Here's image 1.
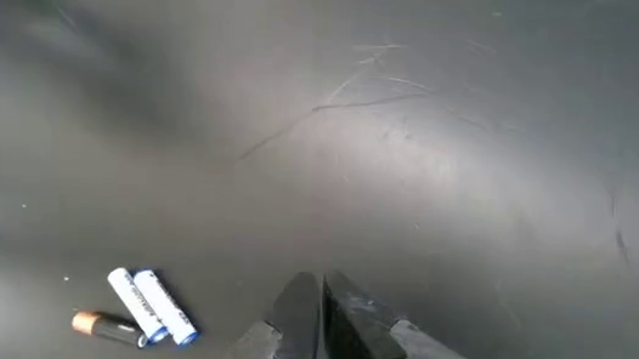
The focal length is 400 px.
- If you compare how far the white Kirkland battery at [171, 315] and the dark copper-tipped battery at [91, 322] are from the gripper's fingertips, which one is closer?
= white Kirkland battery
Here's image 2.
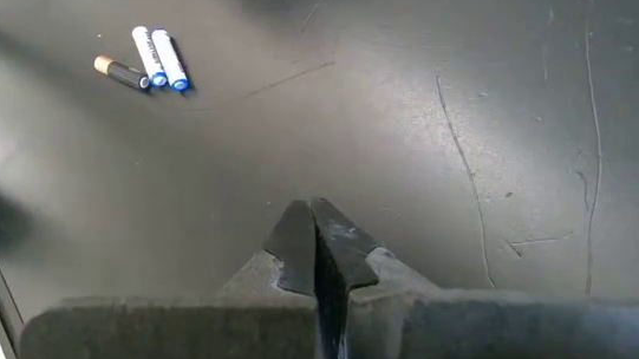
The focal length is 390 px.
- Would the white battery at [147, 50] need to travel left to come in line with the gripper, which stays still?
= No.
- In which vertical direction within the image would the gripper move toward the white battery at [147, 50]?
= up
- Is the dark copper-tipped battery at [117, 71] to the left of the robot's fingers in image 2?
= Yes.
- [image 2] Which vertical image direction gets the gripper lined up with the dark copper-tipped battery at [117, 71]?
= up
